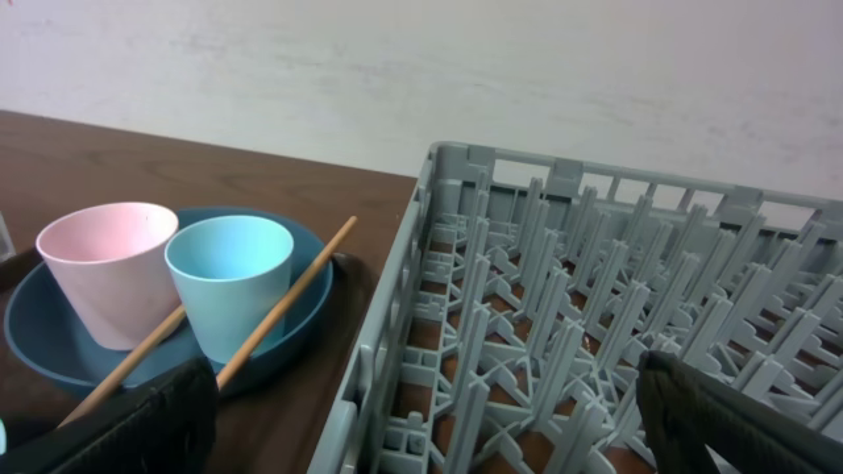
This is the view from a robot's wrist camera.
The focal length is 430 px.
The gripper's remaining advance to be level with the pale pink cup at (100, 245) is 18.7 centimeters.
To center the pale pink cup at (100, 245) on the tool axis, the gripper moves 21.8 centimeters left and 5.5 centimeters down.
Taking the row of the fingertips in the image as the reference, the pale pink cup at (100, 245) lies above it.
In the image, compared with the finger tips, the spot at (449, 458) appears lower.
